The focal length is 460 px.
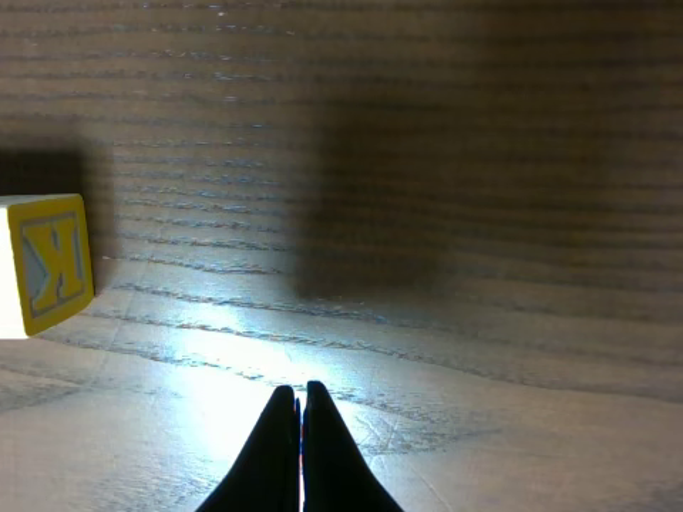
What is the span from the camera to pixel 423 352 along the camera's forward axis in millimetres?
124

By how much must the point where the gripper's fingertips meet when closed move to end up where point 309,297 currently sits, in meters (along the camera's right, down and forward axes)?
(0.002, -0.023, 0.027)

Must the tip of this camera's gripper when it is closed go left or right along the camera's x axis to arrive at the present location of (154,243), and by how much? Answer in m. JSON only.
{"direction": "left", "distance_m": 0.039}

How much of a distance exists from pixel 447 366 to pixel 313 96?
7.7cm

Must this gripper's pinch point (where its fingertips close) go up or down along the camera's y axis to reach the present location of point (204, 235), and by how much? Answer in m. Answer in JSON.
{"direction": "up", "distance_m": 0.040}

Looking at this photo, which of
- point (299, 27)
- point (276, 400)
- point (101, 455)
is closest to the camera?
point (276, 400)

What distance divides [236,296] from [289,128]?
4.6 cm

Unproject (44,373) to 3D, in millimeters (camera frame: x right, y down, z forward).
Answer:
(-87, 35, 126)

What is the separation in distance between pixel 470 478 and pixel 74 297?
0.118 m

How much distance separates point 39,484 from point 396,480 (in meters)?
0.110

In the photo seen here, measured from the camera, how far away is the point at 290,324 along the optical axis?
0.123 m

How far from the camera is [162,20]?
0.352 ft

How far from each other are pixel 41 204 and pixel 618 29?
0.136 meters

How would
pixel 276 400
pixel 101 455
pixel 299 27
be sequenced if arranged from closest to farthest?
1. pixel 276 400
2. pixel 299 27
3. pixel 101 455

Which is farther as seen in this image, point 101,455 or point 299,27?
point 101,455

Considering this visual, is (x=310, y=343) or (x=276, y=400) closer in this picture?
(x=276, y=400)

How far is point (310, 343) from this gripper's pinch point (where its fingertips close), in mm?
32

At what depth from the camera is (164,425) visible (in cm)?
13.0

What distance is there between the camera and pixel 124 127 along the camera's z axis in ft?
0.368

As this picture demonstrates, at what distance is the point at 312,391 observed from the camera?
0.087 m

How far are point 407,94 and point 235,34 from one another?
0.044m

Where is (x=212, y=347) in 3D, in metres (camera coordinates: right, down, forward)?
(-0.036, 0.025, 0.124)

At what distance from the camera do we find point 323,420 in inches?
2.97

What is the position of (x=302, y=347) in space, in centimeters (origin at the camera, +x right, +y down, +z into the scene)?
(-1.1, 2.5, 12.4)

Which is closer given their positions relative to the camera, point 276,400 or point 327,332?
point 276,400

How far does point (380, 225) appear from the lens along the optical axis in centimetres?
11.7

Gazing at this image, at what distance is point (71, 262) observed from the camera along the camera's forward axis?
0.111m
